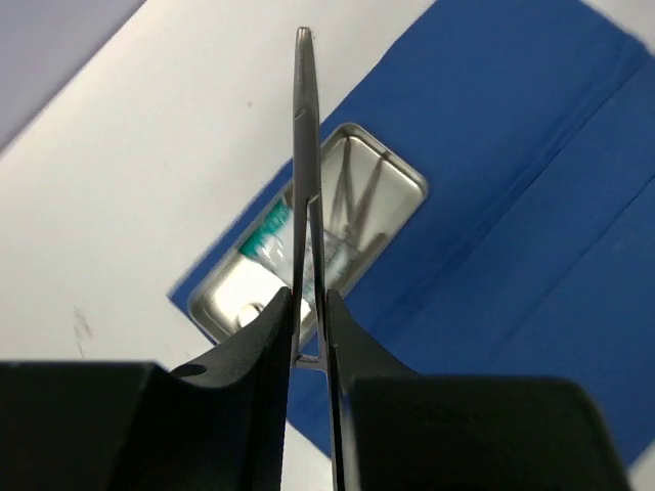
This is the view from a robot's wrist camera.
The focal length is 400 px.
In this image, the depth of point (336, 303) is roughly 124 millimeters.
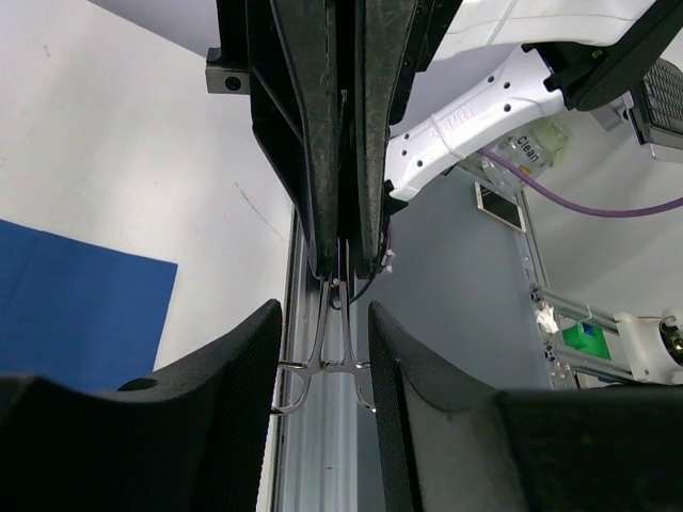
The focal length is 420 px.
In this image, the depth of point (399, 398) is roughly 74 millimeters.
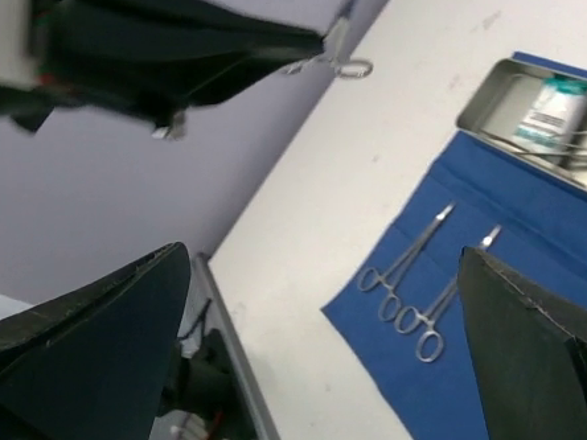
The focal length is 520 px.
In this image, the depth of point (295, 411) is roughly 581 millimeters.
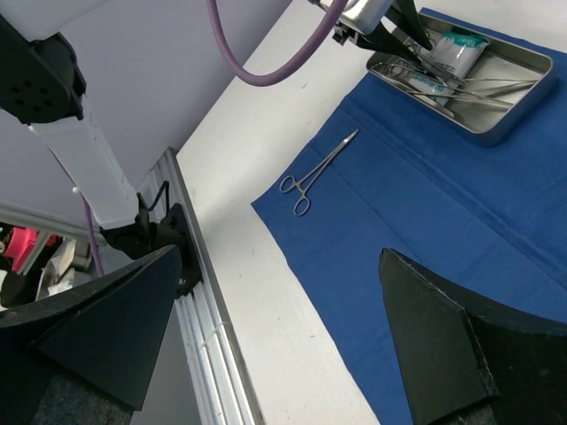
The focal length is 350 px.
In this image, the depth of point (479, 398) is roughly 69 millimeters.
